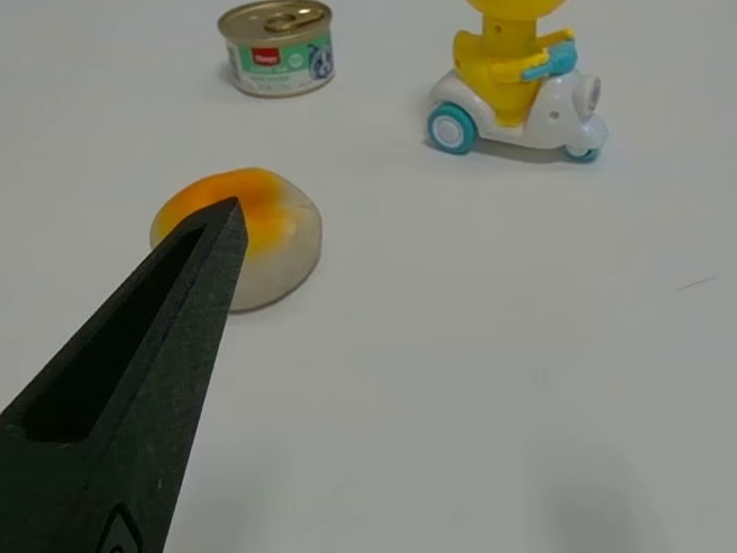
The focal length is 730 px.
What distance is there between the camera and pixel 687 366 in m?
0.243

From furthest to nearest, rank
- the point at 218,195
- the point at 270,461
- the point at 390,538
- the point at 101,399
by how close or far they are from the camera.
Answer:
the point at 218,195
the point at 270,461
the point at 390,538
the point at 101,399

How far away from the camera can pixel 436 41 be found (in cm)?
47.9

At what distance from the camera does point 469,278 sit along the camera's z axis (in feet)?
0.953

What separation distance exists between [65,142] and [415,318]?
238mm

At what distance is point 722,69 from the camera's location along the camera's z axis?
41.6 cm

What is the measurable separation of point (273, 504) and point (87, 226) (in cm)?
17.9

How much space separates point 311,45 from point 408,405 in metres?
0.250

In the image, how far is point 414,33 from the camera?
49.2 centimetres

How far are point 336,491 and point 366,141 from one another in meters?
0.210

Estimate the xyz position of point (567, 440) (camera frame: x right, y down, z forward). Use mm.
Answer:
(63, 52, 227)

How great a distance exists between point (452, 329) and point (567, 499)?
3.13 inches

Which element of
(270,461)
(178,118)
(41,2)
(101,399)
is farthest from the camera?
(41,2)

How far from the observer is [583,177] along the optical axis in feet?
1.109

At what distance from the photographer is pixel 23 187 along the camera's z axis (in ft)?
1.227

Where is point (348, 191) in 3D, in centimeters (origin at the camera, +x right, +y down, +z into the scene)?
(-0.8, -4.0, 34.8)

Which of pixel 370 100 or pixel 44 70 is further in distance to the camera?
pixel 44 70

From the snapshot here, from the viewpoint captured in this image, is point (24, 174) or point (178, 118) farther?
point (178, 118)

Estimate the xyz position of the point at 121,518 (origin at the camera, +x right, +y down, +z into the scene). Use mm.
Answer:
(-25, 25, 79)

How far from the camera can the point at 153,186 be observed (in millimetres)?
367

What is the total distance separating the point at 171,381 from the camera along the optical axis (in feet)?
0.304

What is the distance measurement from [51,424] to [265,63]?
362 mm

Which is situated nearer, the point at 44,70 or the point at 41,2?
the point at 44,70
